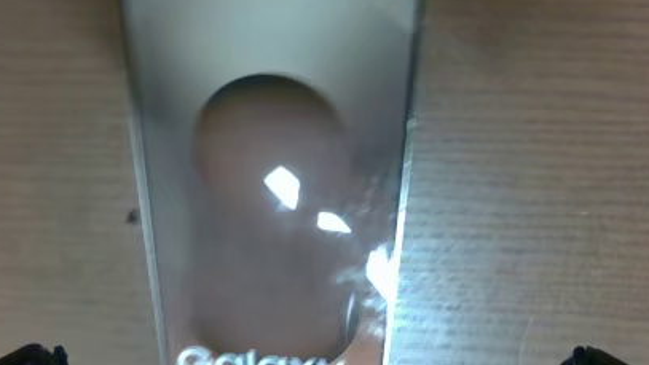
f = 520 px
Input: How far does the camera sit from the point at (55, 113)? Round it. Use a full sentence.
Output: The camera is separated from the point at (55, 113) by 15cm.
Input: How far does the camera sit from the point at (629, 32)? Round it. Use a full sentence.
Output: The camera is separated from the point at (629, 32) by 14cm.
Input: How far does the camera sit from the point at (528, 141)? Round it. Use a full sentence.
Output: The camera is separated from the point at (528, 141) by 16cm.
